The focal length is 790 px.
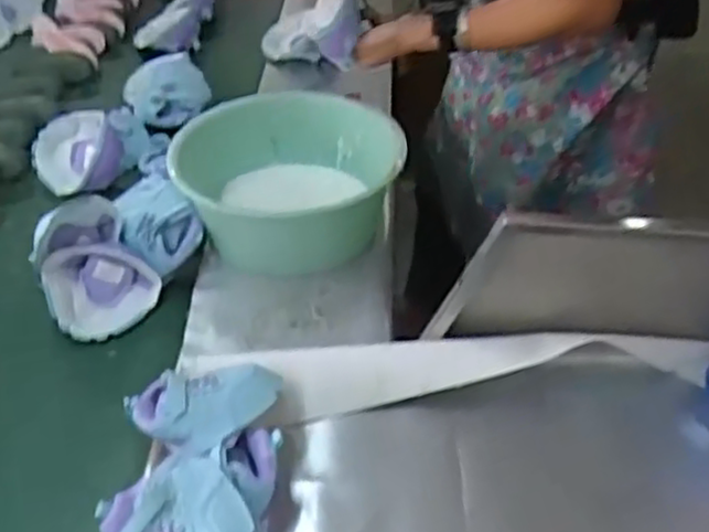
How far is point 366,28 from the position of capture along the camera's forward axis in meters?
1.066

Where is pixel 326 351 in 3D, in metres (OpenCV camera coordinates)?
(-0.031, 0.096, 0.890)

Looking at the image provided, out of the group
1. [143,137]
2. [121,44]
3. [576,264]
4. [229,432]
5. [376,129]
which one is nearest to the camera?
[229,432]

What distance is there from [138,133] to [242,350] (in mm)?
538

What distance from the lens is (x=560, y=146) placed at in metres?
1.187

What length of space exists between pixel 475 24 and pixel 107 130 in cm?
57.2

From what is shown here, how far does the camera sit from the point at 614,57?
113.5 centimetres

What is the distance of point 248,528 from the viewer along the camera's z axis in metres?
0.663

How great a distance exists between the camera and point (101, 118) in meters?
1.203

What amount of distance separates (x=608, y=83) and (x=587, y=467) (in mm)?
598

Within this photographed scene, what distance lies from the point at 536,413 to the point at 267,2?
1.304 m

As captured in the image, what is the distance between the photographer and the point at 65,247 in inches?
39.24

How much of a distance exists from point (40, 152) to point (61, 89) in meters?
0.227

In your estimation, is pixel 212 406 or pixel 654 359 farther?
pixel 654 359

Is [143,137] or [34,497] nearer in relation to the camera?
[34,497]

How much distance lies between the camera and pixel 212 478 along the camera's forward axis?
27.15 inches

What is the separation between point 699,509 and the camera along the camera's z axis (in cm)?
78.7

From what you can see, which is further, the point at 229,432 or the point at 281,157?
the point at 281,157

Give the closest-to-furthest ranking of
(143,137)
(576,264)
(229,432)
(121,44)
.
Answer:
(229,432)
(576,264)
(143,137)
(121,44)

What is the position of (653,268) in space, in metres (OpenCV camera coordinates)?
(0.314, 0.003, 0.830)

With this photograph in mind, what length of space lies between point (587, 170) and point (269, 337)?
62.3 cm

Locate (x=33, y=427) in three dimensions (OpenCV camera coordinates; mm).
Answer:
(-346, 174, 848)

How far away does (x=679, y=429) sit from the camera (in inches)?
33.56
